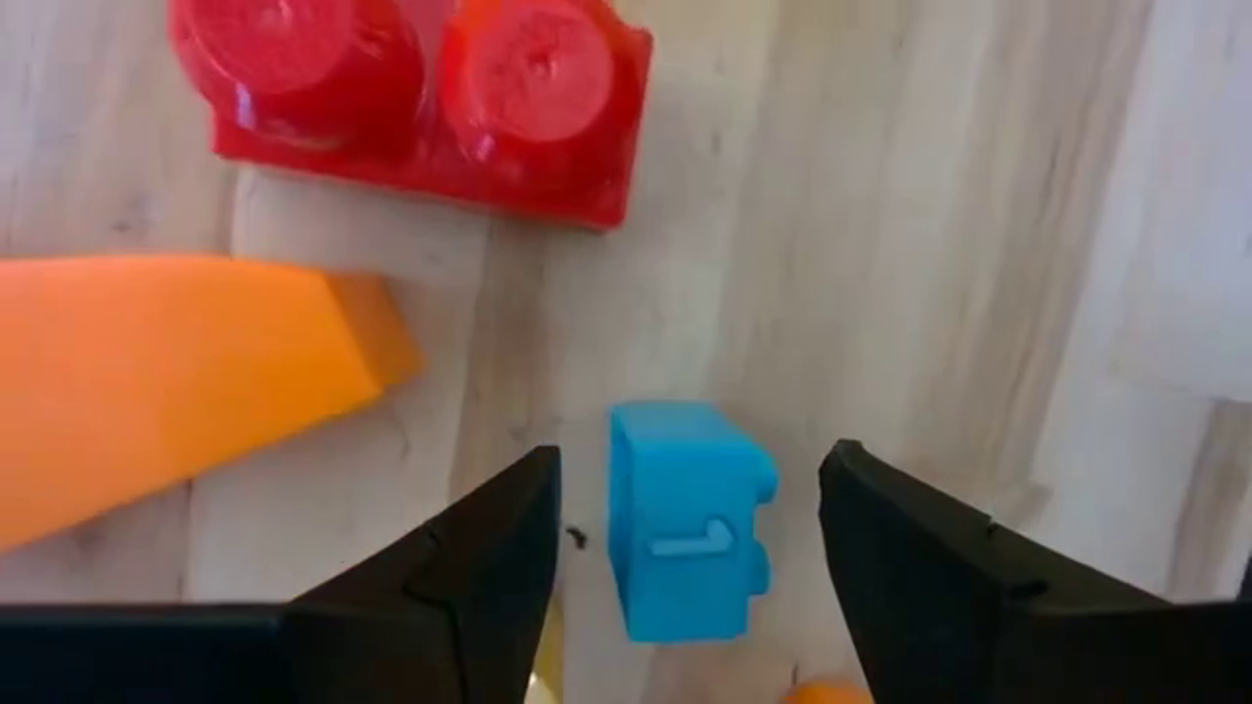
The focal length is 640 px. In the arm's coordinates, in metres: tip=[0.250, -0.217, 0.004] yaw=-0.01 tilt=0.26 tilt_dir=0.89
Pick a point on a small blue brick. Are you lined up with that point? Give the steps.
Small blue brick: at (693, 478)
Spot straight below the gripper: (690, 468)
Offset right in the image ≈ -0.002 m
Offset up in the image ≈ 0.003 m
Image right, in the arm's axes = (cos(yaw), sin(yaw)) = (cos(-0.01), sin(-0.01)) = (1.000, -0.010)
Image up, in the arm's axes = (-sin(yaw), cos(yaw)) = (0.010, 1.000)
Move = offset right × image right + offset up × image up = -0.002 × (1.000, -0.010) + 0.003 × (0.010, 1.000) = (-0.002, 0.003) m
Goal = tip + move = (0.250, -0.217) + (-0.002, 0.003) = (0.248, -0.214) m
Distance to move = √((-0.002)² + 0.003²) = 0.004 m
Lined up (within 0.02 m)? 0.004 < 0.02, so yes
